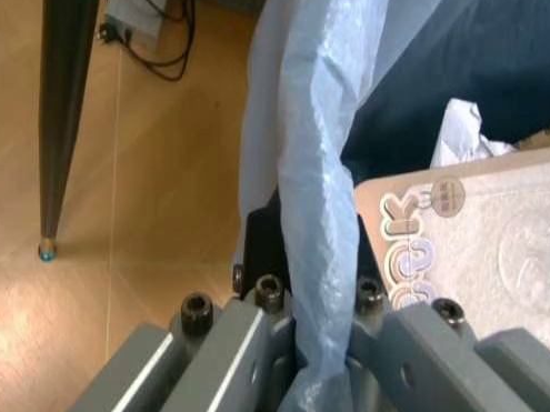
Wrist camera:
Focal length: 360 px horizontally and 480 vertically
Along the camera's viewing axis, the point at x=147, y=67 is 92.2 cm out.
The distance between the camera and the point at x=165, y=277 comes out to 82.3 cm.
Between the point at x=165, y=277 and the point at x=69, y=289, the distance is 19.4 cm.
Along the viewing axis, the point at x=163, y=139 lies beyond the point at x=29, y=349 by 22.1 cm.
The distance from the point at x=217, y=93 to the point at x=188, y=140 is 14.3 cm.
